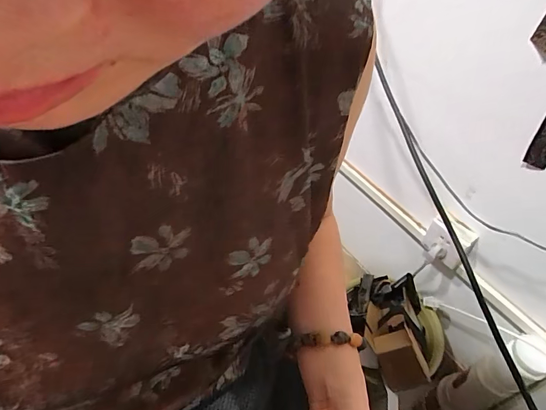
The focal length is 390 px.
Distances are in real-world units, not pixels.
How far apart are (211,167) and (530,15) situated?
58.6 centimetres

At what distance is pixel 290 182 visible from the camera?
0.862ft

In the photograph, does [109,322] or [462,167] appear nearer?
[109,322]

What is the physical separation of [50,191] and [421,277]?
0.936m

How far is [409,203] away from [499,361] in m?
0.383

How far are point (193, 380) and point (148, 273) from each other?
16.2 centimetres

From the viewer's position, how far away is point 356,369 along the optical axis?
1.241 ft

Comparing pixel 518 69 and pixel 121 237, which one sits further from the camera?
pixel 518 69

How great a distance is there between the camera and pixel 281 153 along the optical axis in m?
0.248

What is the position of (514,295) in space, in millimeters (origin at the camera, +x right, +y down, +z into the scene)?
(487, 181, 757)

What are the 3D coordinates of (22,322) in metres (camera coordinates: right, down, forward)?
(-0.129, 0.061, 0.208)

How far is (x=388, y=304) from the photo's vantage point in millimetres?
948

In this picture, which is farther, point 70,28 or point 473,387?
point 473,387

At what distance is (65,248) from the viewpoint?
0.626 ft

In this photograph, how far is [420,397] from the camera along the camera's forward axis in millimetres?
1000

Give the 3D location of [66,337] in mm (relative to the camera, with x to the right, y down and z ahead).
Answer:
(-115, 74, 223)

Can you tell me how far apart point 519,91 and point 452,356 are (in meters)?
0.701

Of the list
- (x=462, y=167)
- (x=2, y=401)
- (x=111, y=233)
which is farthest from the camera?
(x=462, y=167)

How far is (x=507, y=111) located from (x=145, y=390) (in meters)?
0.645

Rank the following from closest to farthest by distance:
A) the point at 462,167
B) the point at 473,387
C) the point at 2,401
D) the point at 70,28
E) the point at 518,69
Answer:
the point at 70,28 < the point at 2,401 < the point at 518,69 < the point at 462,167 < the point at 473,387

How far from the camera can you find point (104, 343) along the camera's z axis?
23.4 cm

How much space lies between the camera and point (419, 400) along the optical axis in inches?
39.47

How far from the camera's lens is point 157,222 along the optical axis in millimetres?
213
